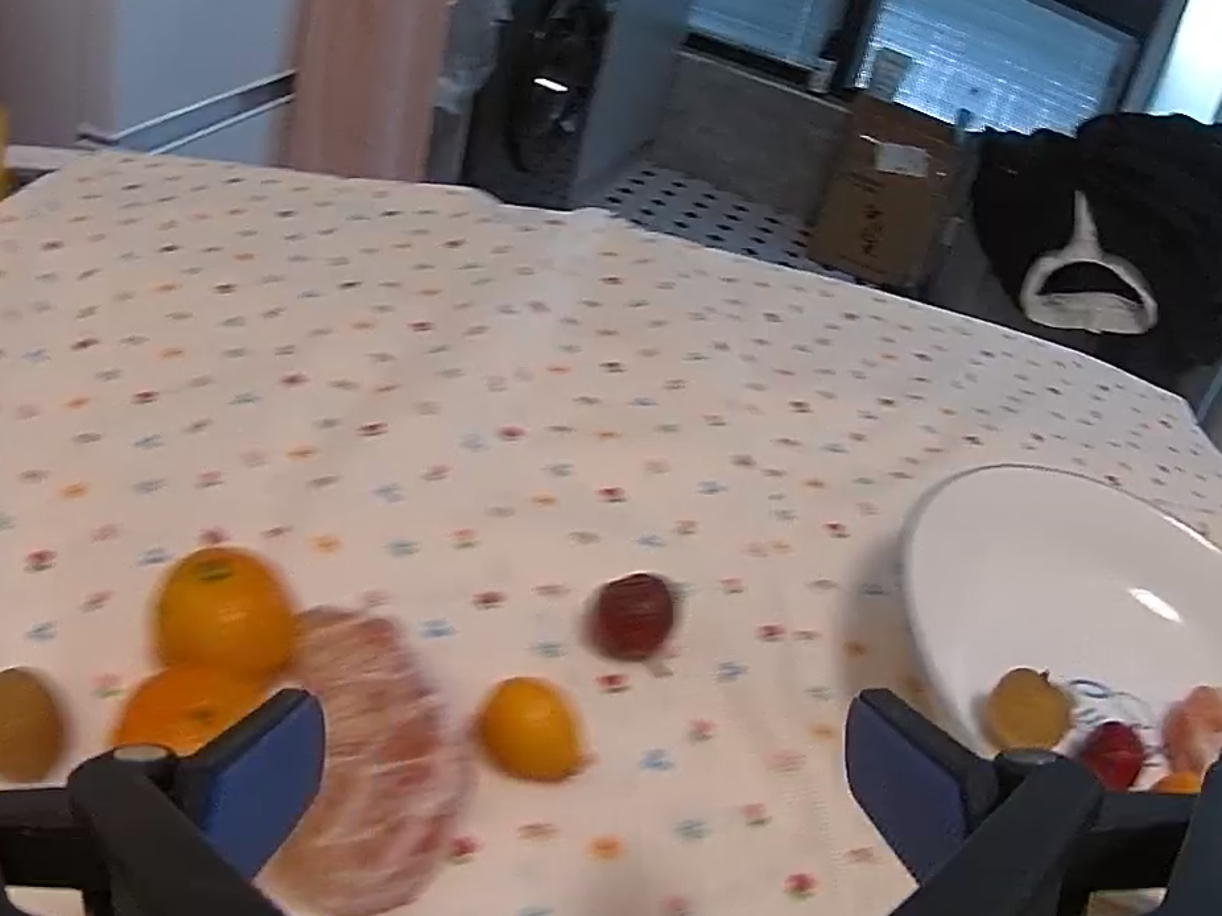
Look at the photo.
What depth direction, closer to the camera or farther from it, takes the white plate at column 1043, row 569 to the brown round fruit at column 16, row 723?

Closer

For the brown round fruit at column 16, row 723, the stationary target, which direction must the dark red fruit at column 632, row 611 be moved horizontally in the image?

Left

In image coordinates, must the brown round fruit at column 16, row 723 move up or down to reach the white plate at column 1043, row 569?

Up

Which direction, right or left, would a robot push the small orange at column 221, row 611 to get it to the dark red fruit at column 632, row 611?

Right

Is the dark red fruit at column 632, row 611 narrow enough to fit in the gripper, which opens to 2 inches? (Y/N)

Y

